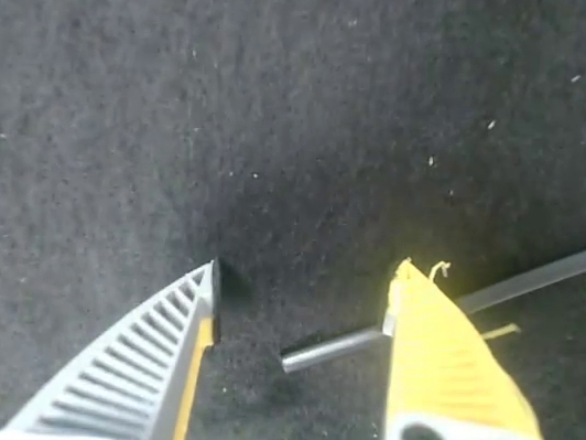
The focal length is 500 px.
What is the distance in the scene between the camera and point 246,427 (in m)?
0.144

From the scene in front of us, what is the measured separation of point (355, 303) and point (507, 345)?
42 millimetres

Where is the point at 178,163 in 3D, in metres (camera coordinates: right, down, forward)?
(-0.028, -0.014, 0.120)

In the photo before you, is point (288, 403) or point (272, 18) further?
point (288, 403)

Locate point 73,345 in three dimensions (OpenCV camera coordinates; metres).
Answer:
(-0.059, 0.034, 0.133)

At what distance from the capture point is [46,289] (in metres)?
0.128

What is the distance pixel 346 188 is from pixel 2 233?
0.087m

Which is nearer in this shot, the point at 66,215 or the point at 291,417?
the point at 66,215

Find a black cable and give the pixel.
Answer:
(331,352)

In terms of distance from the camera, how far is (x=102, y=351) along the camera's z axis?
90 mm

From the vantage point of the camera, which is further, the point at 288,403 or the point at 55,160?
the point at 288,403

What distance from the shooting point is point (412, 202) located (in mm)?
127

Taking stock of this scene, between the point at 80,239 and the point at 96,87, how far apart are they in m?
0.038

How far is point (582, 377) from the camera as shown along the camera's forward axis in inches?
5.63

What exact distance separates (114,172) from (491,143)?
9.2cm

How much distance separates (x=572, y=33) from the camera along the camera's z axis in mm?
116

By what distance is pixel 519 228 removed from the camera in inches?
5.13

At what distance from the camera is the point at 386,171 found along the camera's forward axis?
0.124 meters
